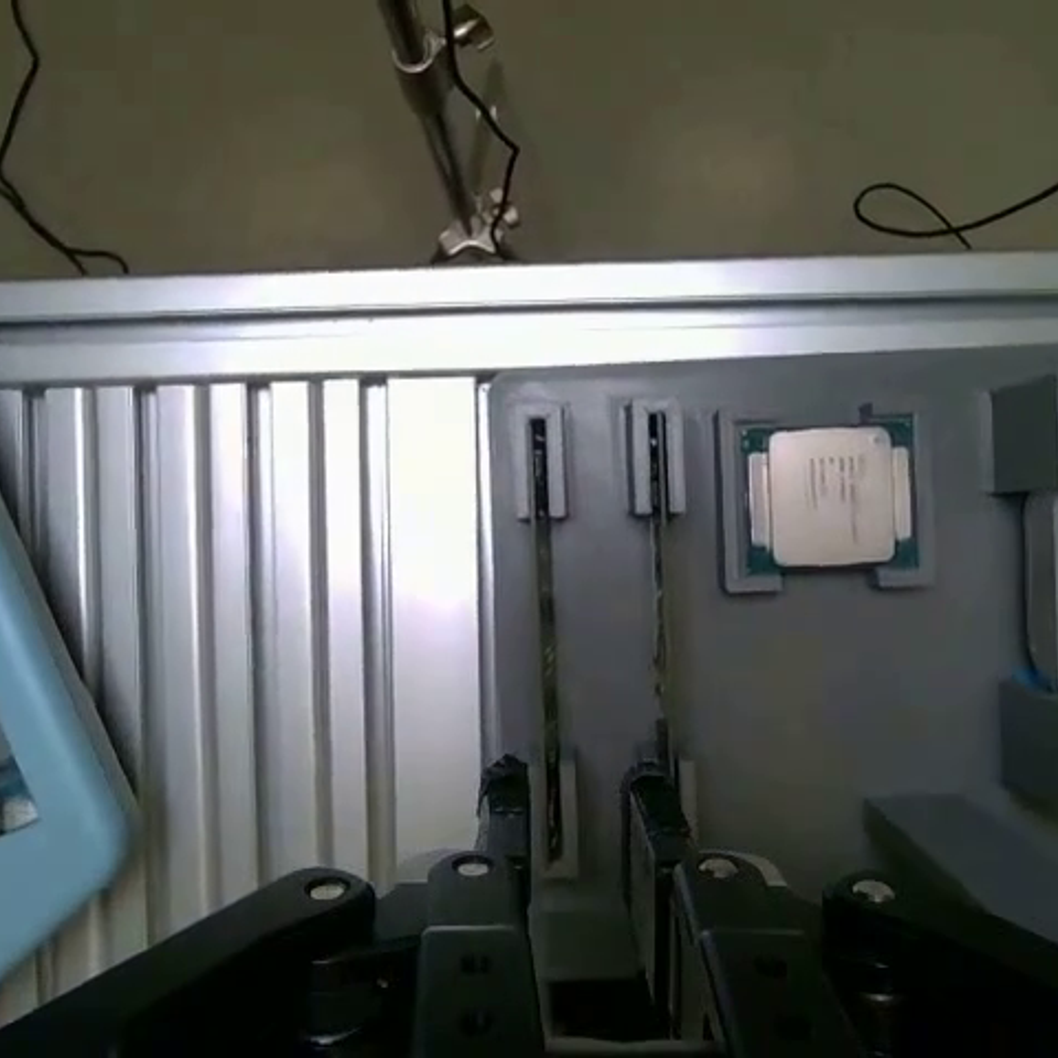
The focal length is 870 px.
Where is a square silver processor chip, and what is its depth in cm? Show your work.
Location: (829, 490)
Opposite edges: (750, 500), (909, 494)
Span in the image = √((909 − 750)² + (500 − 494)²) = 159 px
True span ≈ 4.8 cm
Depth = focal length × true span / span in the image = 870 × 4.8 / 159 = 26.3 cm
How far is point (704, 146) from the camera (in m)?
1.134
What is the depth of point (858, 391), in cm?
27.5
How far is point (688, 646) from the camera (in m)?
0.279
